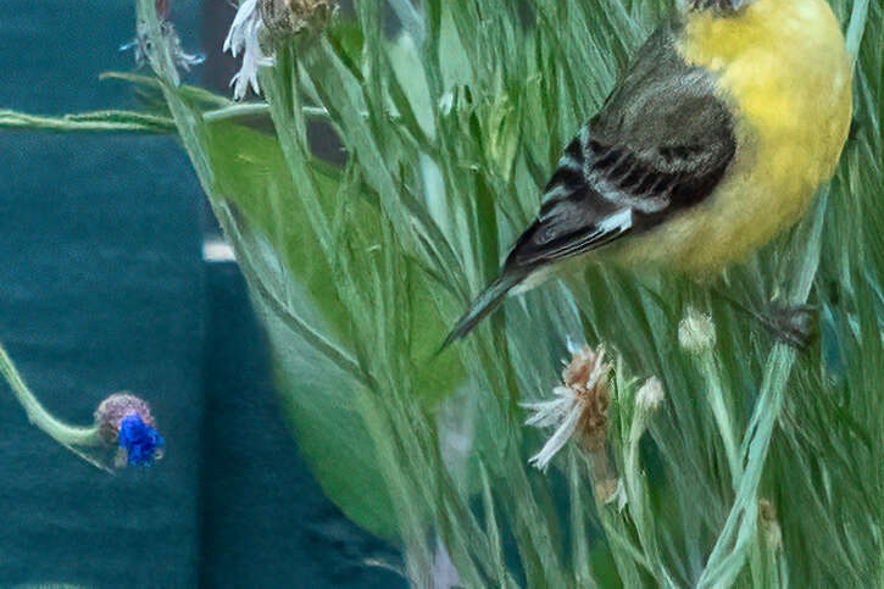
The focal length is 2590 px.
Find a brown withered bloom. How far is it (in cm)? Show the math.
Position in the image: (581, 418)
Opposite edges: (574, 350), (598, 501)
Apparent size = √((598 - 574)² + (501 - 350)²) = 153 px
Real size ≈ 2.5 cm
Distance = focal length · real size / apparent size = 2590 · 2.5 / 153 = 42.3 cm
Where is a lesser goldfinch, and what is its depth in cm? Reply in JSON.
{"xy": [698, 128], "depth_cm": 46.4}
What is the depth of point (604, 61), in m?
0.472
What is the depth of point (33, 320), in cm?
58.0
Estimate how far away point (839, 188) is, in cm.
46.7
